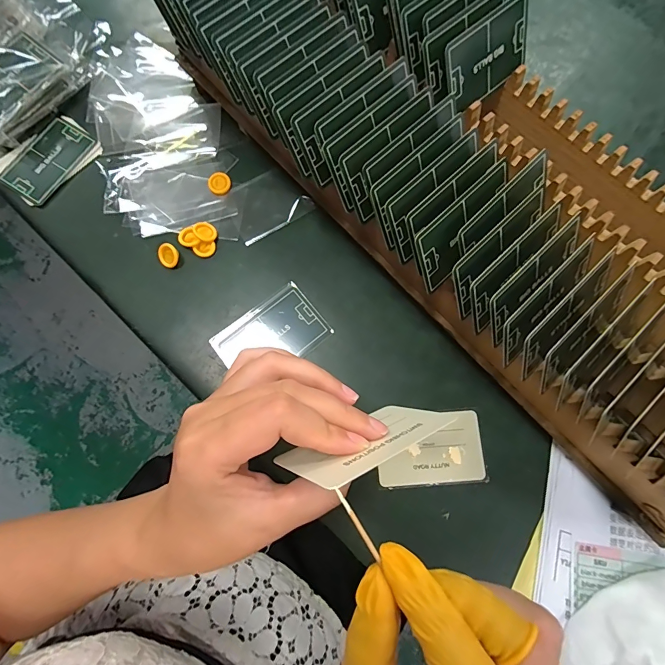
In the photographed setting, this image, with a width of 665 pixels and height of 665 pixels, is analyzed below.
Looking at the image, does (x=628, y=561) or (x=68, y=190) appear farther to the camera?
(x=68, y=190)

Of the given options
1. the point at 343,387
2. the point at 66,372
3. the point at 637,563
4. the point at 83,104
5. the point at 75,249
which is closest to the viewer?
the point at 343,387

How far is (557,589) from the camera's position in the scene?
0.274 meters

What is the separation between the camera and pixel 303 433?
15.9cm

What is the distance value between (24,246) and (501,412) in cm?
141.0

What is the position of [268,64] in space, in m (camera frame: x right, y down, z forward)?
(-0.043, -0.181, 0.247)

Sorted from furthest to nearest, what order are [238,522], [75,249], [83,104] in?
[83,104] > [75,249] > [238,522]

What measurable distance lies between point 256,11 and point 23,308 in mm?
1220

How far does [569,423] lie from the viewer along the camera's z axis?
27.9cm

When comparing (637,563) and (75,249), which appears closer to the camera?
(637,563)

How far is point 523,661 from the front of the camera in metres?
0.124

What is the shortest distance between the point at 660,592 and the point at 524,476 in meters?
0.111

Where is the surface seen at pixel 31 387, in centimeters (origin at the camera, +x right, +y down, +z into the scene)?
(-85.8, 15.7, 104.4)

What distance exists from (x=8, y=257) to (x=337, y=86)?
1.349m

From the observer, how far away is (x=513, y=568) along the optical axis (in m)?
0.279

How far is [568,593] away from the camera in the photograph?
0.898 ft

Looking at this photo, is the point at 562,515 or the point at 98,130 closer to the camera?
the point at 562,515

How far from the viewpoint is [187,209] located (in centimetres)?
33.7

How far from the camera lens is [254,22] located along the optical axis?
10.02 inches

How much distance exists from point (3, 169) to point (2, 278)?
1.044 meters

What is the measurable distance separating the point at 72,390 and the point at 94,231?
912 millimetres

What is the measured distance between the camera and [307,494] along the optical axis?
173mm

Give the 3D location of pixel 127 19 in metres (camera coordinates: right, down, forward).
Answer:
(-0.212, -0.324, 0.379)
